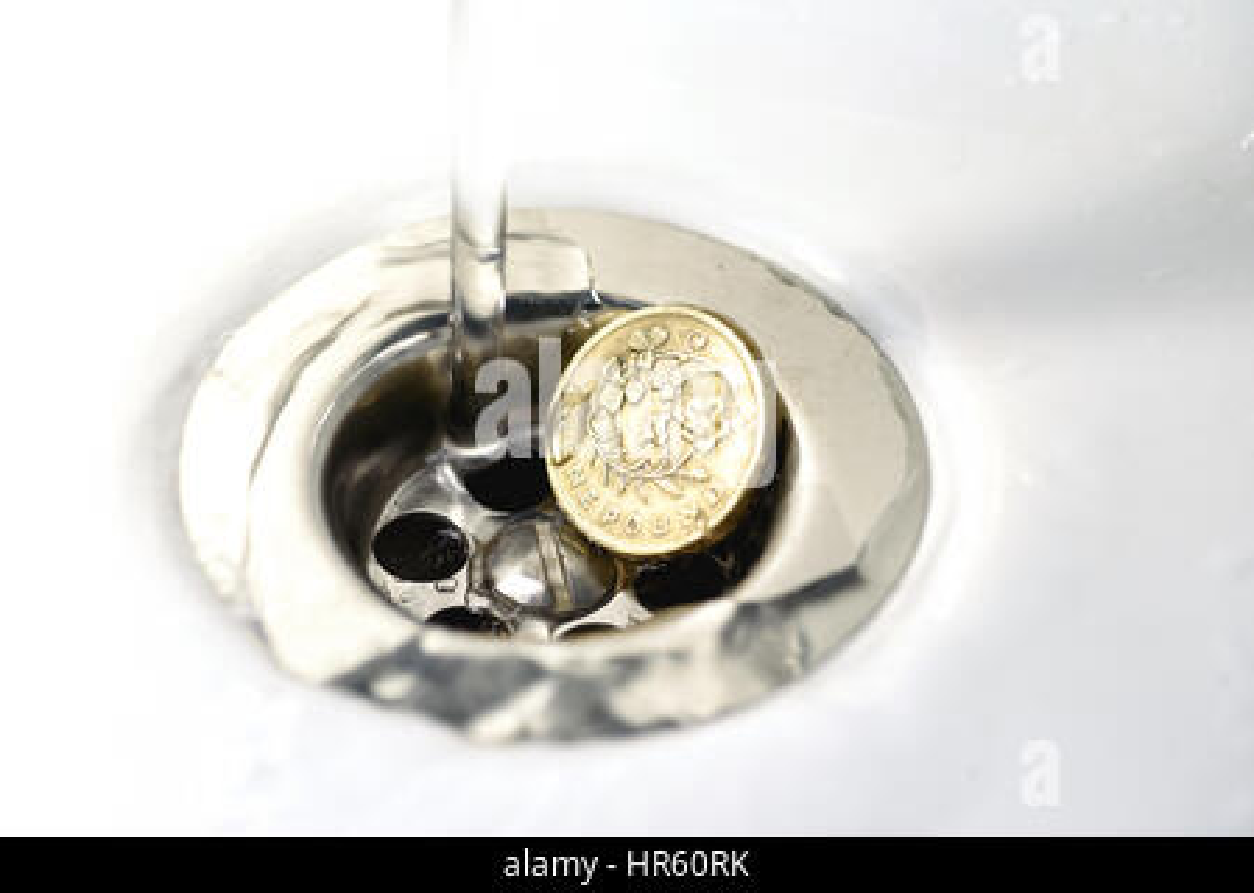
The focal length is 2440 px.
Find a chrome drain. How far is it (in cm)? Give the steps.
Location: (495, 537)
Edges: (182, 475), (920, 514)
Span in pixels = √((920 - 182)² + (514 - 475)²) = 739 px
Physical span ≈ 6.7 cm
Depth = focal length × physical span / span in pixels = 2440 × 6.7 / 739 = 22.1 cm
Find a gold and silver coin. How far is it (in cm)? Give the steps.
Location: (660, 431)
Edges: (618, 553), (705, 311)
Span in pixels = √((705 - 618)² + (553 - 311)²) = 257 px
Physical span ≈ 2.4 cm
Depth = focal length × physical span / span in pixels = 2440 × 2.4 / 257 = 22.8 cm
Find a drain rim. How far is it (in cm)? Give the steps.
Location: (439, 654)
Edges: (188, 419), (825, 654)
Span in pixels = √((825 - 188)² + (654 - 419)²) = 679 px
Physical span ≈ 5.8 cm
Depth = focal length × physical span / span in pixels = 2440 × 5.8 / 679 = 20.8 cm
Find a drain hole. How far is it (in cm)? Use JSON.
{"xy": [420, 548], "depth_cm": 23.2}
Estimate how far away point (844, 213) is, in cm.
23.9
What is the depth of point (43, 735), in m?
0.20
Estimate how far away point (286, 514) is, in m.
0.21
